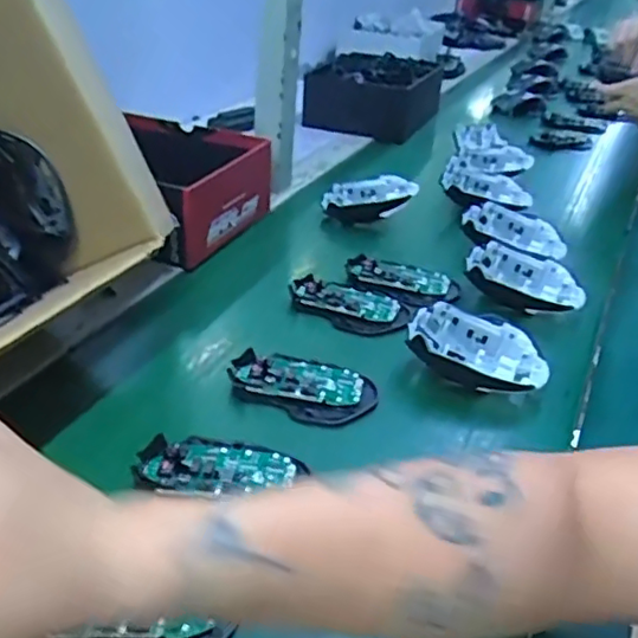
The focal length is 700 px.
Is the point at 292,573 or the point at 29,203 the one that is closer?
the point at 292,573

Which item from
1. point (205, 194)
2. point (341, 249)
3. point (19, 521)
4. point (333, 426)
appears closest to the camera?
point (19, 521)

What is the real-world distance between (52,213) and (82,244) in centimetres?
3.3

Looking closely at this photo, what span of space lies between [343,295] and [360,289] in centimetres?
2.7

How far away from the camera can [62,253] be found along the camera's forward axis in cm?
55.2

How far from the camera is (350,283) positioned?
2.317 feet

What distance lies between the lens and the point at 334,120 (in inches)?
46.51

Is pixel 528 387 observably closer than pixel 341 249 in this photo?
Yes

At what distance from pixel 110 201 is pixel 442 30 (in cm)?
160.4

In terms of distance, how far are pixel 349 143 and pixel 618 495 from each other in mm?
896

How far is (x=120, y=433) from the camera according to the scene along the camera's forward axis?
542 millimetres

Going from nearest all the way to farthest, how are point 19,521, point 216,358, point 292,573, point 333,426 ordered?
point 19,521 < point 292,573 < point 333,426 < point 216,358

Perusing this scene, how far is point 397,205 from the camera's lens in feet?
2.710

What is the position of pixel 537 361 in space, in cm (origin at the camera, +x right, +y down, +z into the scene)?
(18.1, 3.5, 58.3)

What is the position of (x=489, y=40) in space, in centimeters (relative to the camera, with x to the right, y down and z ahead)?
(47.8, -78.2, 196.1)

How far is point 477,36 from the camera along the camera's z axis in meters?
1.970

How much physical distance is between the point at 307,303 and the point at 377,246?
0.494 feet

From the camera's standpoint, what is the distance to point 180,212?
686 mm

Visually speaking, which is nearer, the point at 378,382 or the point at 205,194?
the point at 378,382

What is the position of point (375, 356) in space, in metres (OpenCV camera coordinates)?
(0.049, 0.033, 0.604)

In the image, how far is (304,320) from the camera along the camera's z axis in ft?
2.155

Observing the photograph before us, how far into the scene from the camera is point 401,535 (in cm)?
29.5

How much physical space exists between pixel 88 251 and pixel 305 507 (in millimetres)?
342
